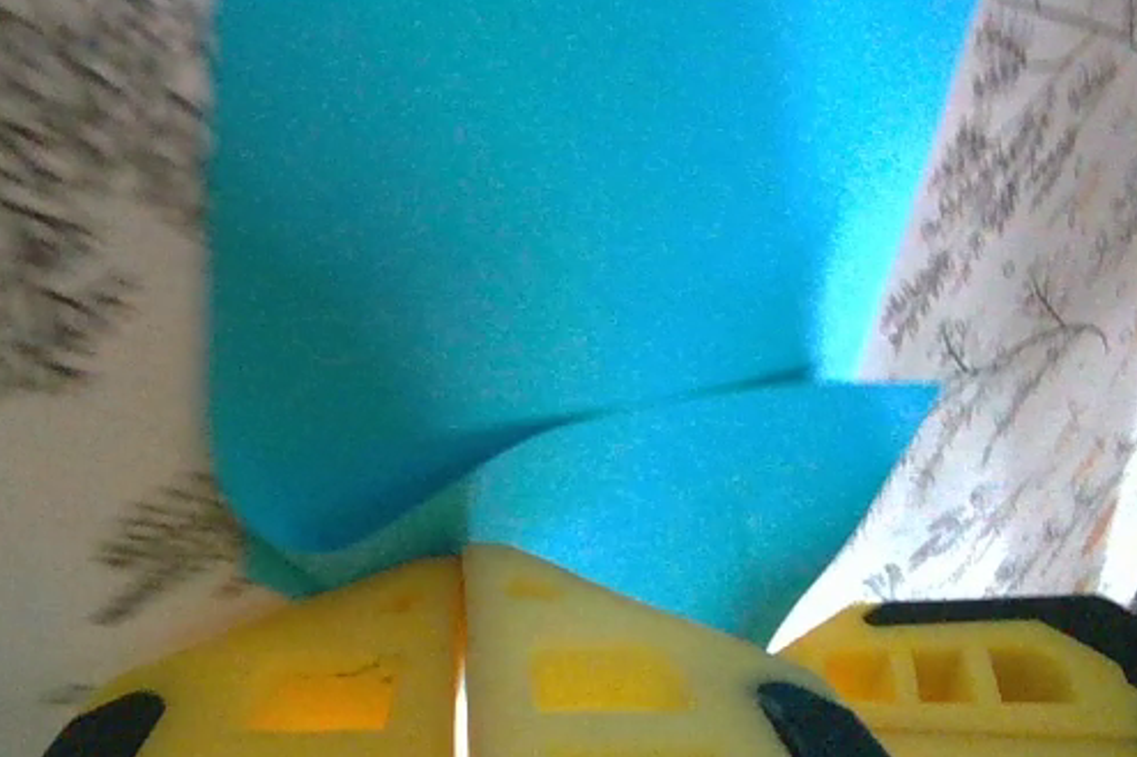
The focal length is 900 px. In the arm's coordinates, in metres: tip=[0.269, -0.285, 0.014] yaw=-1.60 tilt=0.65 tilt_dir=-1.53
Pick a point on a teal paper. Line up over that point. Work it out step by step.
Teal paper: pixel (615, 56)
Spot straight below the gripper: (451, 586)
Offset right in the picture ≈ 0.017 m
Offset up in the picture ≈ 0.054 m
Picture right, in the arm's axes = (cos(yaw), sin(yaw)) = (cos(-1.60), sin(-1.60)) = (-0.029, -1.000)
Picture up, in the arm's axes = (-sin(yaw), cos(yaw)) = (1.000, -0.029)
Move = offset right × picture right + offset up × picture up = 0.017 × (-0.029, -1.000) + 0.054 × (1.000, -0.029) = (0.054, -0.019) m
New position = tip + move = (0.269, -0.285) + (0.054, -0.019) = (0.323, -0.304) m
Distance to move = √(0.054² + (-0.019)²) = 0.057 m
Lined up before moving (within 0.02 m)? 0.057 ≥ 0.02, so no
